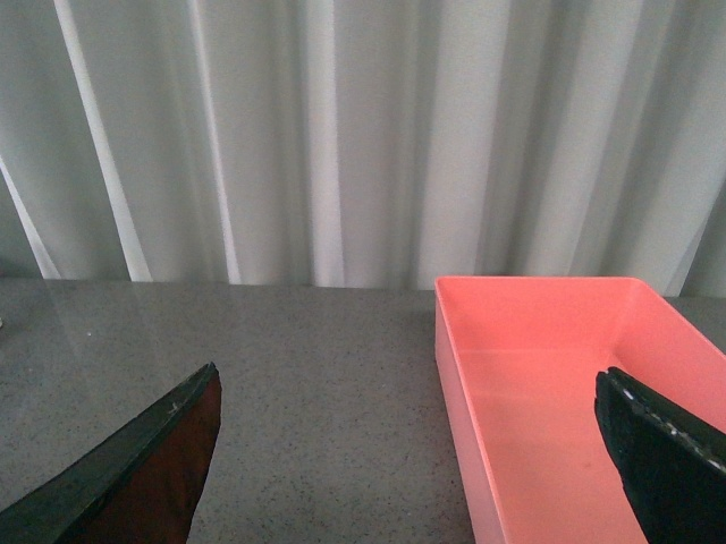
1. Do you think the surface at [546, 236] or the surface at [356, 355] is closer to the camera?
surface at [356, 355]
2. If you measured from the camera, would the surface at [194, 169] or the surface at [448, 104] be closer?
surface at [448, 104]
3. Find the bin. Give the pixel, then the depth in cm.
[543, 398], 49.5 cm
